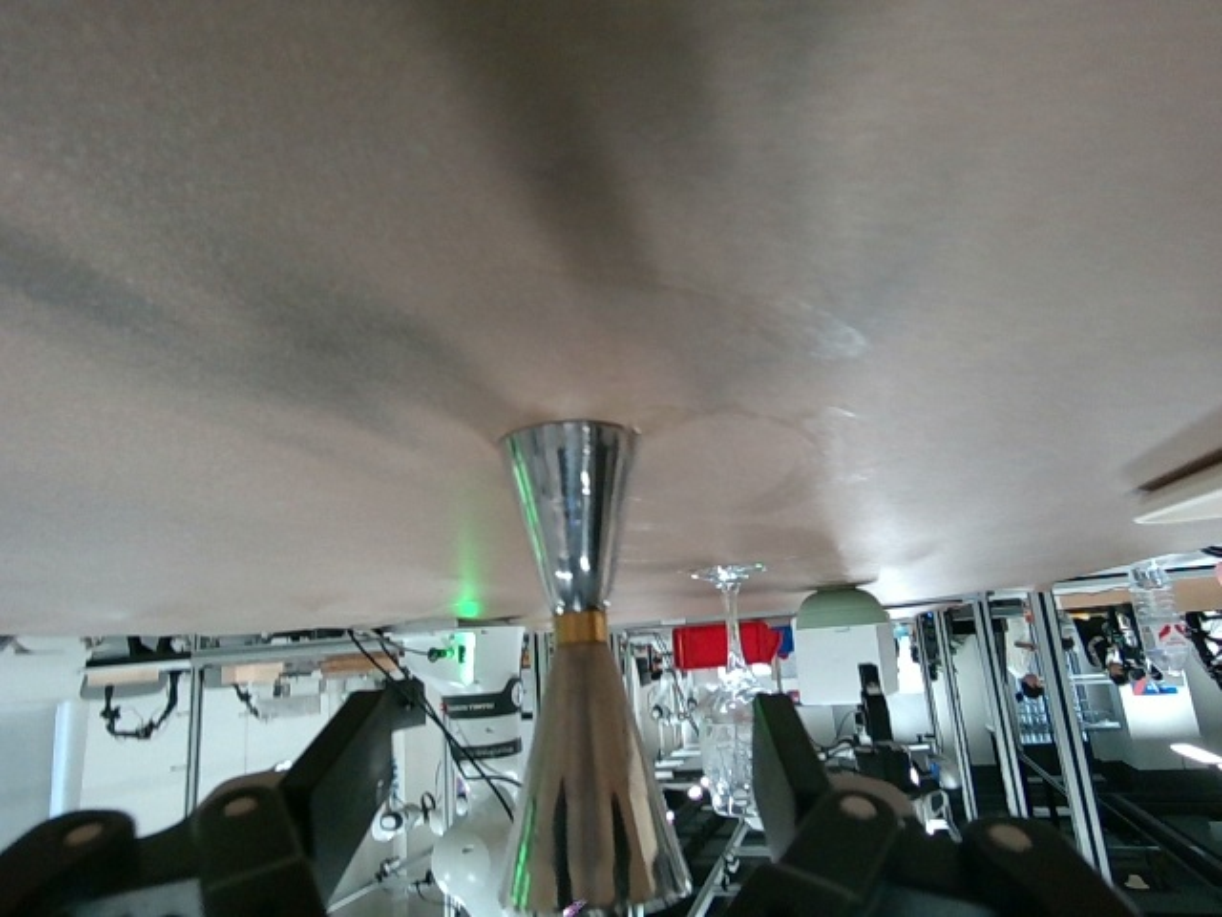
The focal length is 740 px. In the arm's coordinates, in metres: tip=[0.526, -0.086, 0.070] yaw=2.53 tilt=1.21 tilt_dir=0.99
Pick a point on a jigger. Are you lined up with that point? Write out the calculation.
Jigger: pixel (573, 633)
Where the gripper would land, going straight down: (544, 411)
Error right in the picture ≈ 0.001 m
Error up in the picture ≈ -0.029 m
Picture right, in the arm's axes = (cos(yaw), sin(yaw)) = (cos(2.53), sin(2.53)) = (-0.819, 0.574)
Picture up, in the arm's axes = (-sin(yaw), cos(yaw)) = (-0.574, -0.819)
Move = error right * picture right + error up * picture up = 0.001 * (-0.819, 0.574) + (-0.029) * (-0.574, -0.819) = (0.016, 0.024) m
Target = tip + move = (0.526, -0.086) + (0.016, 0.024) = (0.542, -0.062) m
Length of the move = sqrt(0.016^2 + 0.024^2) = 0.029 m
Lined up (within 0.02 m)? 0.029 >= 0.02, so no
